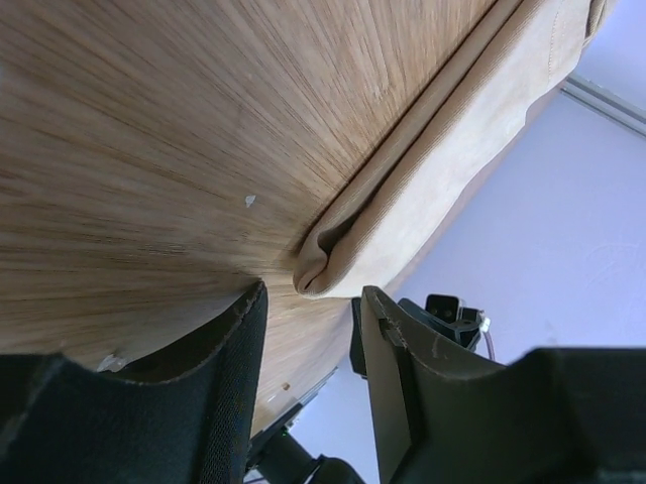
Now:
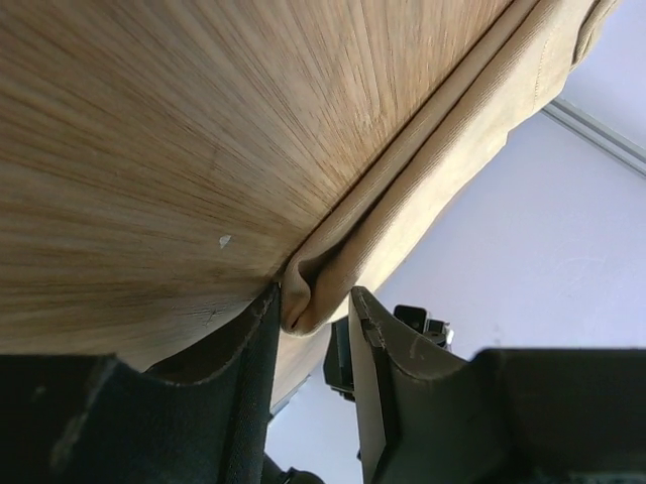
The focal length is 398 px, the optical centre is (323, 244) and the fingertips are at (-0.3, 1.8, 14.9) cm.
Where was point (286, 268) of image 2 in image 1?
[306, 239]
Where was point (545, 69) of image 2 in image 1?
[557, 43]
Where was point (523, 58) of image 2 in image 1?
[529, 29]
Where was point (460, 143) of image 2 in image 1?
[470, 115]
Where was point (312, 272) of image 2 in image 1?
[333, 243]
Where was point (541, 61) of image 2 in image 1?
[553, 34]
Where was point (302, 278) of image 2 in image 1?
[320, 247]
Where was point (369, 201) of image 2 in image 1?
[383, 172]
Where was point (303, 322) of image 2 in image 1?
[316, 282]
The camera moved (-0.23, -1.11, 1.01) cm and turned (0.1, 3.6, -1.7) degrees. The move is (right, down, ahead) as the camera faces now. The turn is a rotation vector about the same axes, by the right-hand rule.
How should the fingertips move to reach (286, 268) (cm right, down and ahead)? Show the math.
Same point in image 1: (306, 239)
Lens distortion: small
With the camera's turn undone = (306, 239) rotated by (-0.1, -3.6, 1.7) degrees = (281, 239)
Shift in y = 239 - 268 = -29 px
Pixels from centre = 239 - 244 = -5 px
Depth = (focal length × move down - pixels from centre × move ahead) / shift = (398 × (-1.11) - (-5) × 1.01) / (-29) = (-441.78 - (-5.05)) / (-29) = -436.73 / (-29) = 15.1 cm
Right of the camera = (x - centre x) × depth / focal length = (286 - 323) × 15.1 / 398 = -1.4 cm
Down from the camera = (y - centre y) × depth / focal length = (268 - 244) × 15.1 / 398 = 0.9 cm
Offset = (right, down, depth) - fingertips = (-1.4, 0.9, 15.1) - (-0.3, 1.8, 14.9) = (-1.1, -0.9, 0.2) cm
Is that point where the fingertips would close? maybe
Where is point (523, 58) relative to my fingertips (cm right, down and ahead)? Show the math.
Same point in image 1: (529, 29)
Lens distortion: small
With the camera's turn undone = (529, 29) rotated by (-0.1, -3.6, 1.7) degrees = (504, 42)
Shift in x = 504 - 523 = -19 px
Pixels from centre = 504 - 323 = 181 px
Depth = (focal length × move right - pixels from centre × move ahead) / shift = (398 × (-0.23) - 181 × 1.01) / (-19) = (-91.54 - 182.81) / (-19) = -274.35 / (-19) = 14.4 cm
Right of the camera = (x - centre x) × depth / focal length = (523 - 323) × 14.4 / 398 = 7.2 cm
Down from the camera = (y - centre y) × depth / focal length = (58 - 244) × 14.4 / 398 = -6.7 cm
Offset = (right, down, depth) - fingertips = (7.2, -6.7, 14.4) - (-0.3, 1.8, 14.9) = (7.5, -8.5, -0.5) cm
Is that point where the fingertips would close? no
